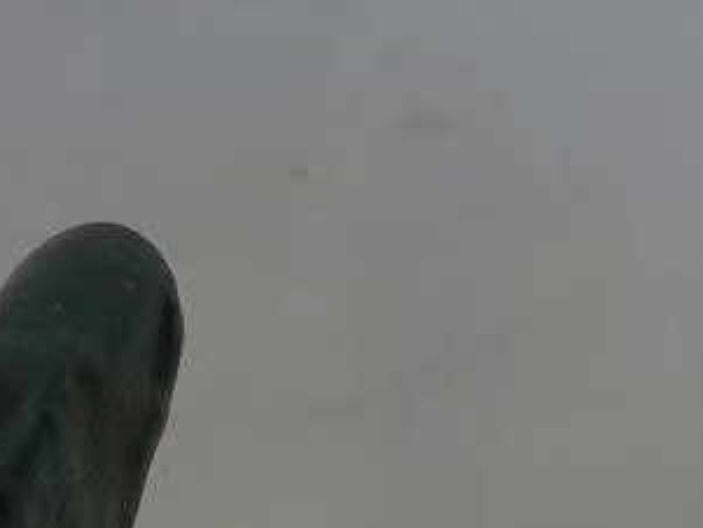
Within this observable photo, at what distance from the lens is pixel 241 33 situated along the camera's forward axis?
1.634 ft

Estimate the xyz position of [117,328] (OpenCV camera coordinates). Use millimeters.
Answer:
(-21, 6, 86)

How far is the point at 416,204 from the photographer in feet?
1.902

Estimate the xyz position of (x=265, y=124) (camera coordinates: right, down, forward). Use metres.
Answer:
(-0.048, -0.077, 0.529)

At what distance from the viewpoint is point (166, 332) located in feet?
0.326

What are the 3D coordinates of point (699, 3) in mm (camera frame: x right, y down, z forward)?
(204, -153, 545)

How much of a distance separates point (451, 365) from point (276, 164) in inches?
7.92

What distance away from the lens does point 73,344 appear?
78 mm

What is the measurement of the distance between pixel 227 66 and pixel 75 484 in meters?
0.452

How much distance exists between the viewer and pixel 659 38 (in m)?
0.552

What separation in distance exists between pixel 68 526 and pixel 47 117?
18.15 inches

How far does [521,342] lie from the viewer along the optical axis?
65.7 cm

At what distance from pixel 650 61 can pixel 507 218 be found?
0.129 m

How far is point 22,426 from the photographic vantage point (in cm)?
6.8

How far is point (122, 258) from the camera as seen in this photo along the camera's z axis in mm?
98

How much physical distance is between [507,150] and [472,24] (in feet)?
0.281

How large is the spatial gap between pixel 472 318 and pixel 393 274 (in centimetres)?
7.1

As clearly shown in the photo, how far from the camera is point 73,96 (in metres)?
0.499
